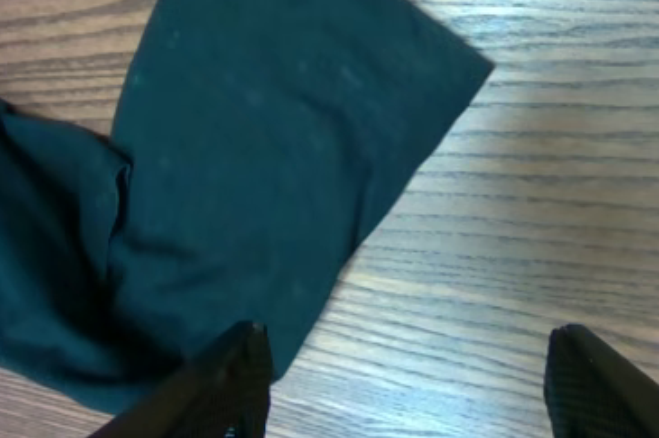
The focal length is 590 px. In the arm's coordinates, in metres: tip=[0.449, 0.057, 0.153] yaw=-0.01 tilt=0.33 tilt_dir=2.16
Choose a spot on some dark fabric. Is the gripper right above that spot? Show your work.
Dark fabric: pixel (89, 249)
Spot straight below the gripper: (478, 165)
Offset right in the image ≈ -0.187 m
Offset up in the image ≈ -0.049 m
Image right, in the arm's axes = (cos(yaw), sin(yaw)) = (cos(-0.01), sin(-0.01)) = (1.000, -0.010)
Image up, in the arm's axes = (-sin(yaw), cos(yaw)) = (0.010, 1.000)
Move = offset right · image right + offset up · image up = -0.187 · (1.000, -0.010) + (-0.049) · (0.010, 1.000) = (-0.187, -0.047) m
New position = tip + move = (0.449, 0.057) + (-0.187, -0.047) = (0.262, 0.010) m
Distance to move = √((-0.187)² + (-0.047)²) = 0.193 m
Lined up (within 0.02 m)? 0.193 ≥ 0.02, so no
